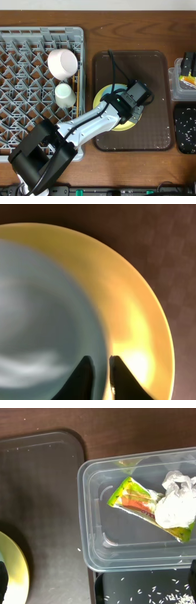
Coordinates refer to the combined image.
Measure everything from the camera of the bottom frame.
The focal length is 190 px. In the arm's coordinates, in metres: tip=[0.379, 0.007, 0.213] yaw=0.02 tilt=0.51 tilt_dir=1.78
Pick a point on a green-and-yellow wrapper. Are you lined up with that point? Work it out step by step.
Green-and-yellow wrapper: at (133, 498)
Where the gripper would land: (108, 539)
Gap right in the picture ≈ 0.038 m
Gap up in the picture ≈ 0.066 m
Picture right, in the arm's axes = (cos(yaw), sin(yaw)) = (cos(0.02), sin(0.02)) = (1.000, 0.020)
Picture up, in the arm's axes = (-sin(yaw), cos(yaw)) = (-0.020, 1.000)
Move = gap right × picture right + gap up × picture up = 0.038 × (1.000, 0.020) + 0.066 × (-0.020, 1.000) = (0.037, 0.067) m
Goal = tip + move = (0.379, 0.007) + (0.037, 0.067) = (0.416, 0.074) m
Length of the move = √(0.037² + 0.067²) = 0.077 m
Lined up (within 0.02 m)? 0.077 ≥ 0.02, so no
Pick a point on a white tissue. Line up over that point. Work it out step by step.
White tissue: at (181, 501)
Where the gripper would land: (108, 539)
Gap right in the picture ≈ 0.103 m
Gap up in the picture ≈ 0.059 m
Picture right, in the arm's axes = (cos(yaw), sin(yaw)) = (cos(0.02), sin(0.02)) = (1.000, 0.020)
Picture up, in the arm's axes = (-sin(yaw), cos(yaw)) = (-0.020, 1.000)
Move = gap right × picture right + gap up × picture up = 0.103 × (1.000, 0.020) + 0.059 × (-0.020, 1.000) = (0.102, 0.061) m
Goal = tip + move = (0.379, 0.007) + (0.102, 0.061) = (0.481, 0.068) m
Length of the move = √(0.102² + 0.061²) = 0.119 m
Already lined up (within 0.02 m)? 0.119 ≥ 0.02, so no
